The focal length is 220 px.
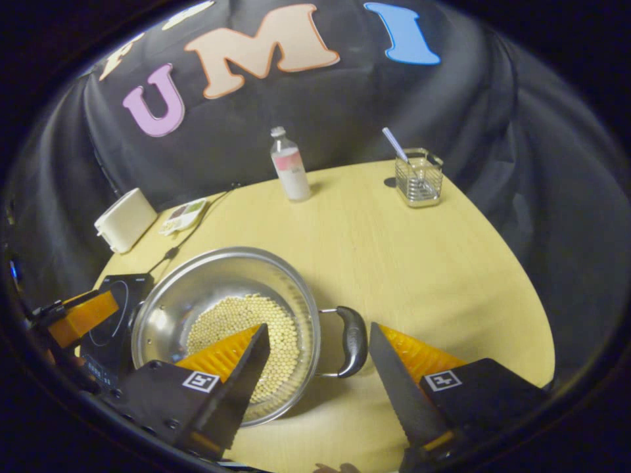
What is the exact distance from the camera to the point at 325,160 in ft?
1.929

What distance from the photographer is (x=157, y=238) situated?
0.537 m

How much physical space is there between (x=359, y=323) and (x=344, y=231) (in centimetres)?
22.4

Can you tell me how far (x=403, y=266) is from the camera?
286 mm

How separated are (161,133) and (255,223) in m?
0.526

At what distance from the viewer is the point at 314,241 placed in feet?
1.221

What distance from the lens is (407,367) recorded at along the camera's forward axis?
8.0 centimetres

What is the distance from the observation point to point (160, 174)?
607 mm

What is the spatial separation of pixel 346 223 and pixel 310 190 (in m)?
0.182

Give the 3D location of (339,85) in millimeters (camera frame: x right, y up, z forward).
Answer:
(57, 436, 404)

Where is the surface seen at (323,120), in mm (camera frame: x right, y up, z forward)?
(18, 356, 495)

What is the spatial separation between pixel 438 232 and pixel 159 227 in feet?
2.645

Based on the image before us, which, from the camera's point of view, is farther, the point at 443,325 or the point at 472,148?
the point at 472,148

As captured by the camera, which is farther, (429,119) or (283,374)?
(429,119)

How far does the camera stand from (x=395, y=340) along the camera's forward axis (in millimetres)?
109

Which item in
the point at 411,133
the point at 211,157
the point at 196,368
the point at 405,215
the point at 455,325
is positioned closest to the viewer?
the point at 196,368

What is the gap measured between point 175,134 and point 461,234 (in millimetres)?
823

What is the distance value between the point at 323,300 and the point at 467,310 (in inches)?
7.73

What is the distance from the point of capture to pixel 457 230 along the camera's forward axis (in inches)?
12.15

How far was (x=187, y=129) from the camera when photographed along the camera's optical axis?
0.494 m

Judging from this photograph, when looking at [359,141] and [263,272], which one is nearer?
[263,272]

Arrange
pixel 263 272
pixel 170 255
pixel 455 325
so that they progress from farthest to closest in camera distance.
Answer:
pixel 170 255
pixel 263 272
pixel 455 325

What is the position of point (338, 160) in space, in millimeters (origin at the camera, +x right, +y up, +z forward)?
(65, 254, 586)
